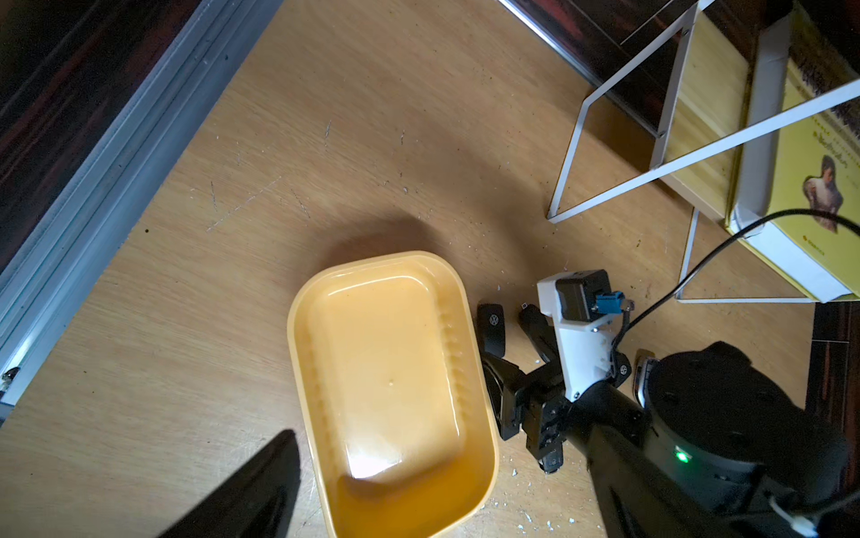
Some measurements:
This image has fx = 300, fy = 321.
<question>The shallow yellow plastic tray at (294, 345) is on the left or the right of the end effector? Tell me briefly.</question>
<answer>Pretty sure it's left.</answer>
<question>Could you estimate how far the shallow yellow plastic tray at (294, 345) is from the camera in centimeters? Tell me briefly.</question>
<answer>25.9 cm from the camera.</answer>
